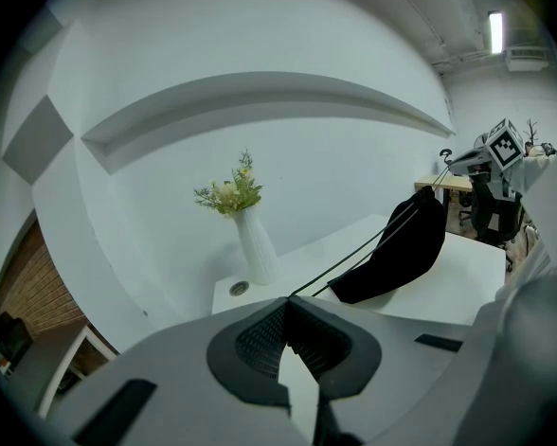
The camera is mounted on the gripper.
> The spot at (314,175) is how far from the camera?
[A] 72.6 cm
[B] 129.2 cm
A
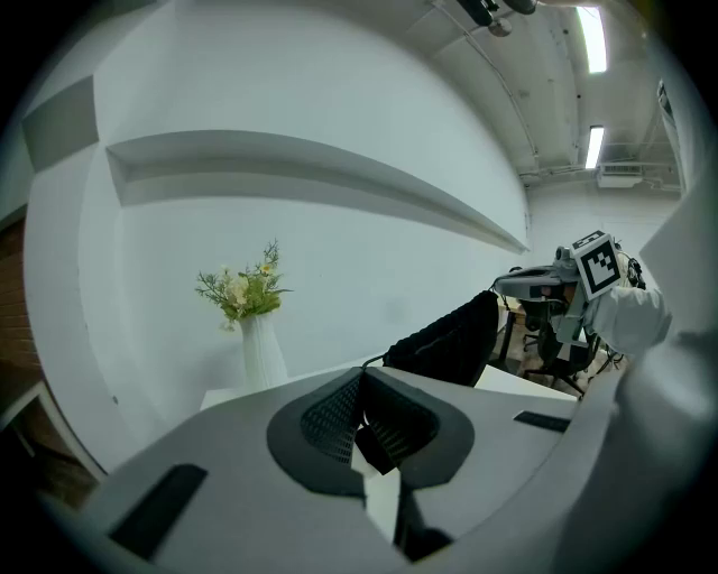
> The spot at (266,178) is how far from the camera?
[A] 49.5 cm
[B] 32.4 cm
[C] 75.6 cm
[D] 115.4 cm
A
